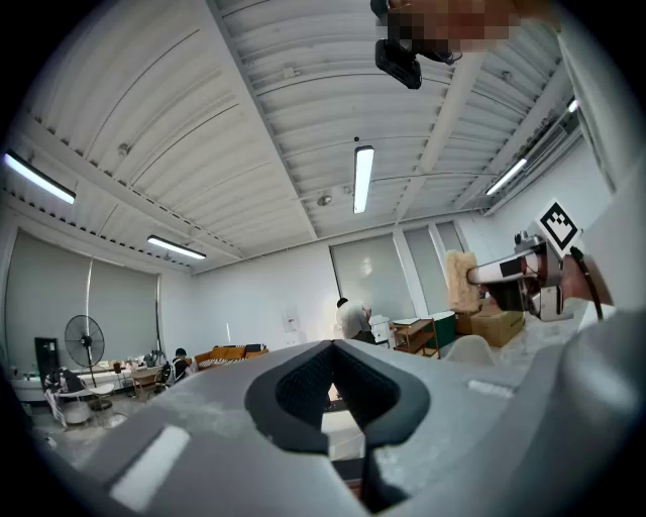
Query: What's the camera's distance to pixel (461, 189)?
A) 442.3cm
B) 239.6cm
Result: B) 239.6cm
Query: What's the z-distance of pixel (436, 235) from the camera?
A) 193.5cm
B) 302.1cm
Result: B) 302.1cm
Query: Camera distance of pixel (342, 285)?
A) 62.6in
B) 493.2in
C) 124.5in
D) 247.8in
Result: C) 124.5in
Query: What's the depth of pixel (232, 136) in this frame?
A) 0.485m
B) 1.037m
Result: B) 1.037m
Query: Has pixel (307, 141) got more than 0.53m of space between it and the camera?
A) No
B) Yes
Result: B) Yes
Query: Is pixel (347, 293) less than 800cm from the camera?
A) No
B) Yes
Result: B) Yes
